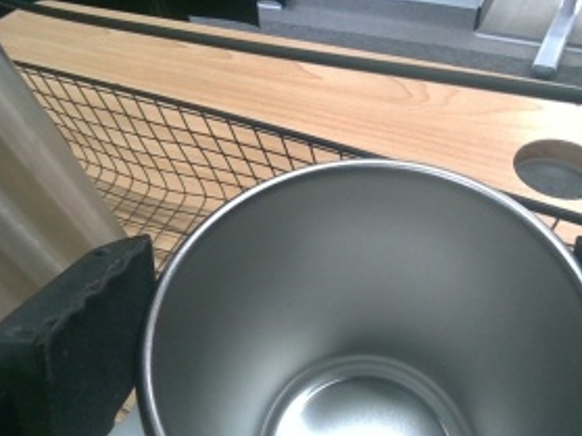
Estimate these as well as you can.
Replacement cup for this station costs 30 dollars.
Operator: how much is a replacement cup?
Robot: 30 dollars
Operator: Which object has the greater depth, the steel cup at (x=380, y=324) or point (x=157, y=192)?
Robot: Point (x=157, y=192).
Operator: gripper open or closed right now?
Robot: open
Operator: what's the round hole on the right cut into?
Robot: the wooden board
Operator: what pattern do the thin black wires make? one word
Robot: grid
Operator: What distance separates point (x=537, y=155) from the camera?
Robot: Roughly 27.0 centimeters.
